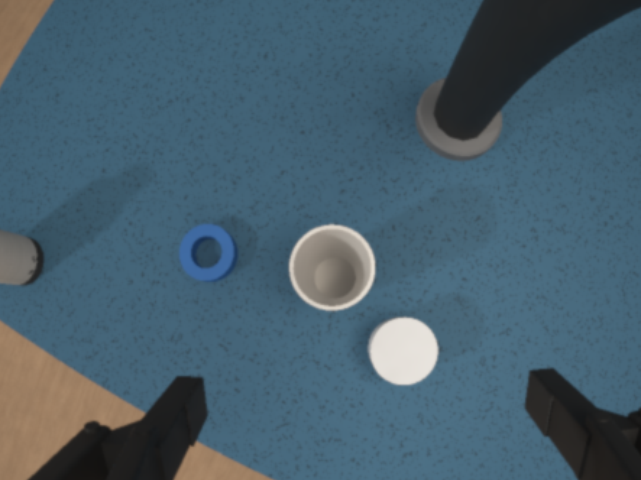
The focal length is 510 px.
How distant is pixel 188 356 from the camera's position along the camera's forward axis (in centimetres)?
49.1

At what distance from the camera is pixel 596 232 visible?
1.603 ft

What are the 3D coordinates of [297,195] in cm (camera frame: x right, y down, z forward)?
(-2.3, -4.5, 51.0)

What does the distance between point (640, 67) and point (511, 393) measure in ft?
1.402

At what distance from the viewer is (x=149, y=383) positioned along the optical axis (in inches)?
19.24

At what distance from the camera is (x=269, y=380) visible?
0.483 m

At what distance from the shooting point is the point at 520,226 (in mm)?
494

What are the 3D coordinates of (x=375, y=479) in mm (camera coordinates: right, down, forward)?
(54, 238, 463)

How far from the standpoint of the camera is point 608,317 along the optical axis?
47.4 cm

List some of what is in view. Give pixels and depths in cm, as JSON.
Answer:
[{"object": "cup", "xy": [332, 268], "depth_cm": 49.3}, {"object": "cylinder", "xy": [402, 350], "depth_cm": 43.5}]

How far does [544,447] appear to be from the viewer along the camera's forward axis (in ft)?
1.502

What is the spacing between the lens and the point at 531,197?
1.633 ft

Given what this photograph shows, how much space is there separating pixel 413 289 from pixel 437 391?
104 mm
